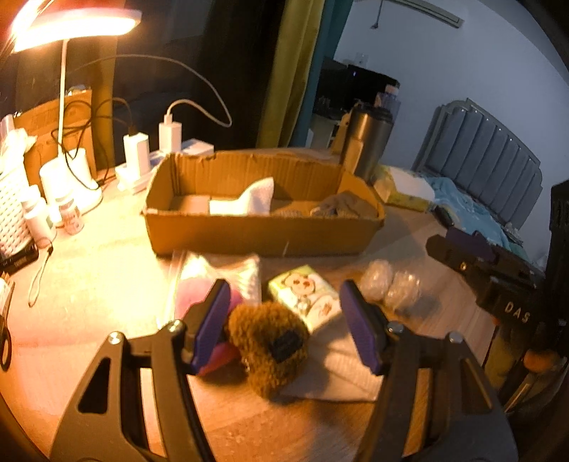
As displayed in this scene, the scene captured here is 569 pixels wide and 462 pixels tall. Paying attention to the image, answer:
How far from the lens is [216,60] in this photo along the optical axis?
0.60 m

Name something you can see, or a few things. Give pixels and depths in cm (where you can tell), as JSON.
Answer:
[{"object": "white cloth", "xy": [248, 202], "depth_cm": 26.2}, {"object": "lit desk lamp", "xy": [71, 25]}, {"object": "cartoon tissue packet", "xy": [305, 295], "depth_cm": 18.0}]

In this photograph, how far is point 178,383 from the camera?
0.156 feet

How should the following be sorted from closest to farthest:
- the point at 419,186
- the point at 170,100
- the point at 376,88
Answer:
the point at 419,186, the point at 170,100, the point at 376,88

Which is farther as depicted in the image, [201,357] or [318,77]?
[318,77]

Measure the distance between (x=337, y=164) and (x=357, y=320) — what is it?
1.572 feet

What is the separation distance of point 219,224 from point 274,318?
0.306ft

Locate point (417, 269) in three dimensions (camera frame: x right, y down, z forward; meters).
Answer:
(0.199, 0.058, 0.275)

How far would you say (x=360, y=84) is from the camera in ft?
4.55

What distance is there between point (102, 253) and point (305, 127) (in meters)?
1.04

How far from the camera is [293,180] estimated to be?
31.3 centimetres

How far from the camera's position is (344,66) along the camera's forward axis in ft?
4.16

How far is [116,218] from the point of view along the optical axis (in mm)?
232

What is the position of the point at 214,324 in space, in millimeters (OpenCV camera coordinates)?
(-30, 42, 88)

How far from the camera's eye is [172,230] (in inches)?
7.14

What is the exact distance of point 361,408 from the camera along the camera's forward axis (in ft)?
0.43

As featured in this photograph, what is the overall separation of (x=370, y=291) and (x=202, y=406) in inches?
7.40

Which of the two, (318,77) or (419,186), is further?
(318,77)
